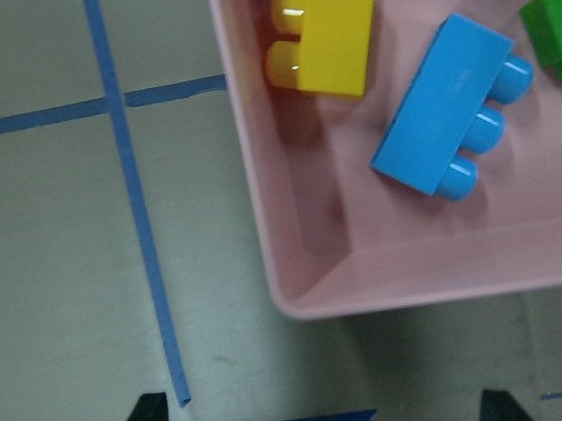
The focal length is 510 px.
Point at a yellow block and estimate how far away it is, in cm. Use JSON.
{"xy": [330, 11], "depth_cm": 28.7}
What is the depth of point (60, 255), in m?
0.35
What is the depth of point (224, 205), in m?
0.34
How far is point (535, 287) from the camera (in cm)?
22.8
